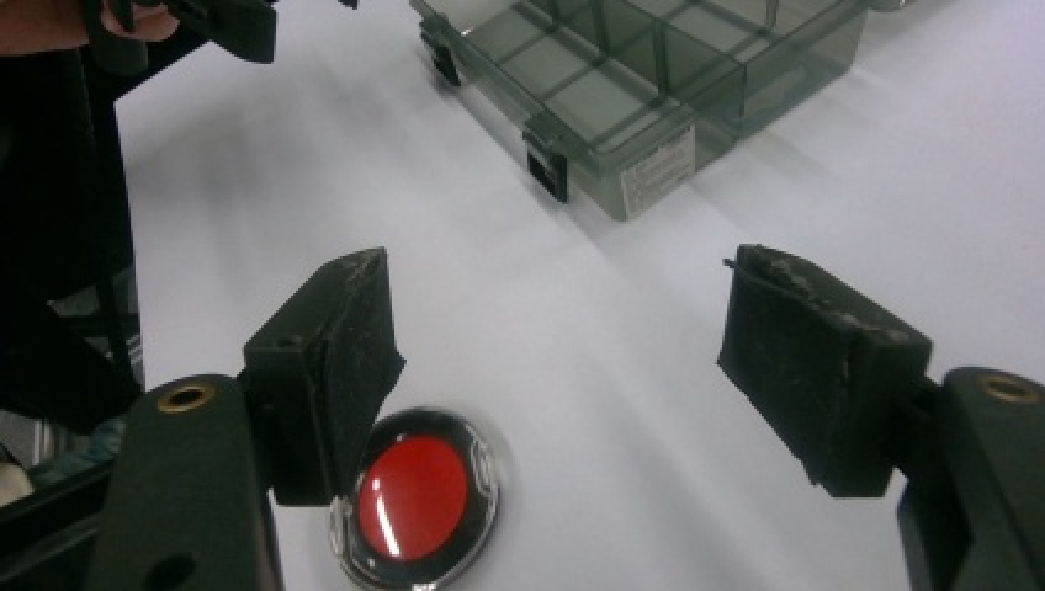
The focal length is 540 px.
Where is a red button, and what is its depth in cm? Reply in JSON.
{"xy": [415, 481], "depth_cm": 17.9}
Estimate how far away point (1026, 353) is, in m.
0.15
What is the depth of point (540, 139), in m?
0.22
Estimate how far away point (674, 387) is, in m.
0.18
